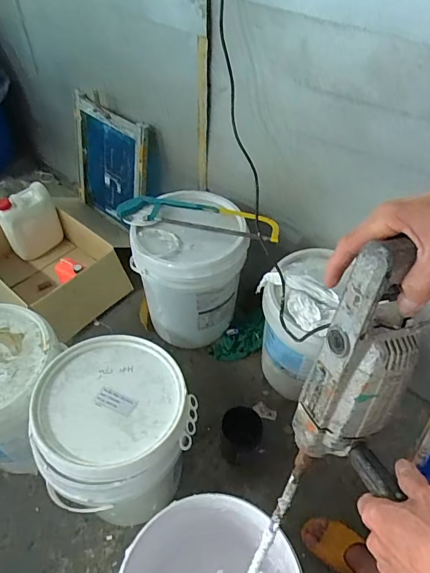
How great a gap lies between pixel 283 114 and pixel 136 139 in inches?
26.09

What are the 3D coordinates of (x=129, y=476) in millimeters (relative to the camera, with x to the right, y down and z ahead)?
(-155, 345, 763)

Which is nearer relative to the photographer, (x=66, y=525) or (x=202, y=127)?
(x=66, y=525)

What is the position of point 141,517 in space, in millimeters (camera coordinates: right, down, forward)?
(-188, 592, 1077)

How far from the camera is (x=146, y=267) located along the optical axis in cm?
114.6

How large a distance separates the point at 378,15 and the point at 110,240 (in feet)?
3.808

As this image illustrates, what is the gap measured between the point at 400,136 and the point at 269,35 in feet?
1.154

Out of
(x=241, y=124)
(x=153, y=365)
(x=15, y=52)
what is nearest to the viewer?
(x=153, y=365)

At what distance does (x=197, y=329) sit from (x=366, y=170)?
26.07 inches

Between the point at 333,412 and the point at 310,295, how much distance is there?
24.21 inches

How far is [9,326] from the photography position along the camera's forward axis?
39.49 inches

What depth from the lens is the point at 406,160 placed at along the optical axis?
956 mm

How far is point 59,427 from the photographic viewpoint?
31.27 inches

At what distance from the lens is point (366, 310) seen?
0.344 meters

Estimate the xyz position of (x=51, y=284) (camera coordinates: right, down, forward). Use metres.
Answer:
(-0.603, -0.009, 1.551)

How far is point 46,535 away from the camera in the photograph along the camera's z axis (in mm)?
1066

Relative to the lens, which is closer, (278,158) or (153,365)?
(153,365)

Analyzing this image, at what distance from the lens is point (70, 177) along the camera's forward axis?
80.83 inches

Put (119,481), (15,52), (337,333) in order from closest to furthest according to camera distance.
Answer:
(337,333), (119,481), (15,52)

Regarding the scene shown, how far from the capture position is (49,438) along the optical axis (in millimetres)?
775

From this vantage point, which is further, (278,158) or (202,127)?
(202,127)

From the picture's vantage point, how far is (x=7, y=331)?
3.281 ft

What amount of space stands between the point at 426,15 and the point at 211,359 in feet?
3.411
